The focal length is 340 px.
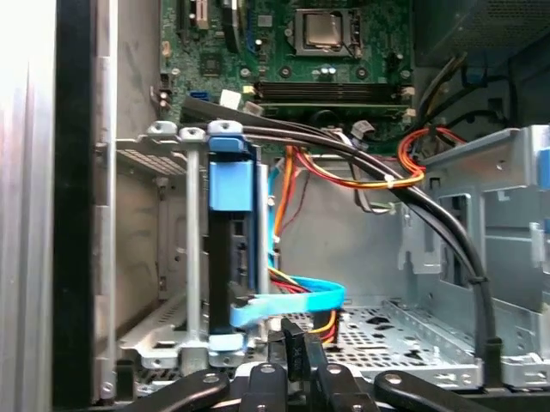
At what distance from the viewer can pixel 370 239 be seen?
343 mm

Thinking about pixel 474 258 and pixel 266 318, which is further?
pixel 474 258

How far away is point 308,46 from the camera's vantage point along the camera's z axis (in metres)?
0.32

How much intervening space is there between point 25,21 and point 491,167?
442 mm

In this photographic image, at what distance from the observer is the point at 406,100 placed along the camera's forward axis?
12.34 inches

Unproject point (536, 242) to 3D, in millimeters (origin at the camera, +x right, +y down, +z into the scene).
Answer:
(139, 17, 179)

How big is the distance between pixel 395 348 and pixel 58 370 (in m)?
0.20

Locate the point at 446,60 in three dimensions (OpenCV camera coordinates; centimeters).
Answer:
(16.7, -14.7, 32.9)

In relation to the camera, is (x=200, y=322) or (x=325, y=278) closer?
(x=200, y=322)

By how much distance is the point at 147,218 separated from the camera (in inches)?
11.66

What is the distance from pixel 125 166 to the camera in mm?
246

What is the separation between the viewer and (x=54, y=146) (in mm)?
161

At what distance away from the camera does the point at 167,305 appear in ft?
0.90

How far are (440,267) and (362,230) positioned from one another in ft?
0.27

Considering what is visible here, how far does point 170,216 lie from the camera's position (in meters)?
0.33

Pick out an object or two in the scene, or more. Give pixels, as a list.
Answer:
- flat blue SATA cable (292,302)

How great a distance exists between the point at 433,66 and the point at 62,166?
0.34 meters

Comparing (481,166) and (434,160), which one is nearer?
(481,166)
